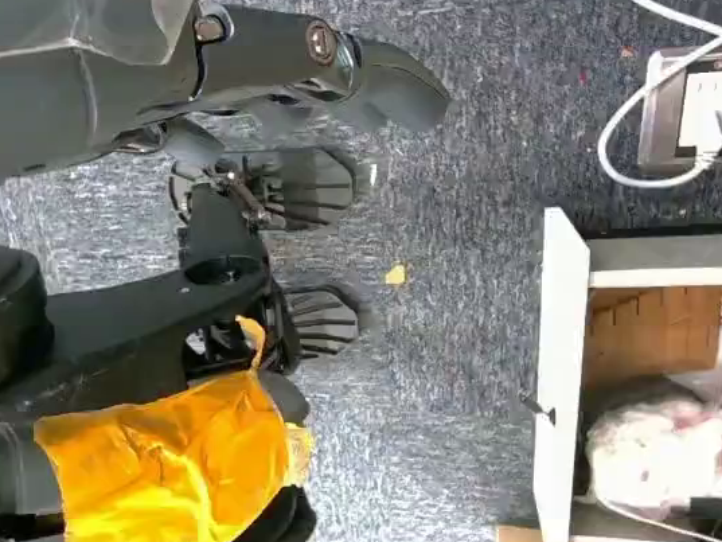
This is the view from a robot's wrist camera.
**What's the distance to the surface at (698, 39) from the camera position (inches)? A rough figure will do. Just the number.**
24

**i need the depth for the surface at (444, 519)
I need it in inches. A rough figure will do. Just the number.**
35

**How much distance separates the camera from the surface at (385, 312) (inches)? A rough figure will do. Just the number.**
30

**How long would a straight line from the surface at (133, 175) to the surface at (385, 312) be (inches)? A rough figure will do. Just the number.**
15

**What's the distance from my viewpoint to the surface at (709, 379) (inches)? A rough figure will do. Just the number.**
28

**Straight-line distance, the surface at (698, 39) to the surface at (502, 131) (inches)? A rough figure will do. Just the number.**
8

